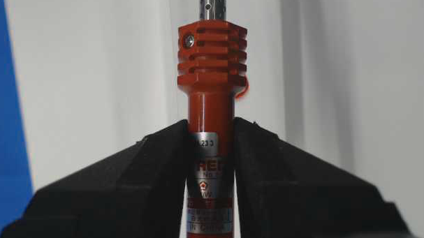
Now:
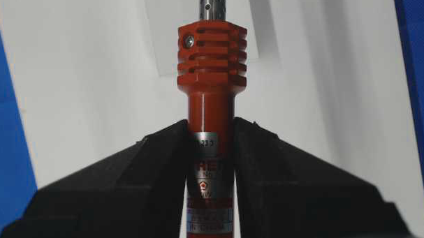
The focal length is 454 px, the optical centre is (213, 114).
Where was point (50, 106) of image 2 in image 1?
hidden
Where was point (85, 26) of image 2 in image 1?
[110, 112]
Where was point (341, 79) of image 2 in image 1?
hidden
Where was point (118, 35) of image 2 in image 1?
[142, 124]
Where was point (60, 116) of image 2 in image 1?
hidden
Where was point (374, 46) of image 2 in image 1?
[402, 163]
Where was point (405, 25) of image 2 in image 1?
out of view
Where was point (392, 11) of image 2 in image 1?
out of view
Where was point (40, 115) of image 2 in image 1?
hidden
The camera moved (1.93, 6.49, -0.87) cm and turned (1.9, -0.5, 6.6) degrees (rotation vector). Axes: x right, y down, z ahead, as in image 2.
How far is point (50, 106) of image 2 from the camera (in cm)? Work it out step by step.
In image 1: hidden, so can't triangulate
Estimated depth ≈ 26.6 cm
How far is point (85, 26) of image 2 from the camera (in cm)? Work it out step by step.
In image 1: (110, 112)
Lens distortion: small
Without the rotation = (110, 112) rotated by (-1.9, 0.5, -6.6) degrees = (115, 139)
Parallax in y = 139 − 26 = 113 px
Pixels from centre = 139 − 114 = 25 px
Depth = (focal length × move down − pixels from centre × move ahead) / parallax = (454 × 6.49 − 25 × (-0.87)) / 113 = (2946.46 − (-21.75)) / 113 = 2968.21 / 113 = 26.3 cm
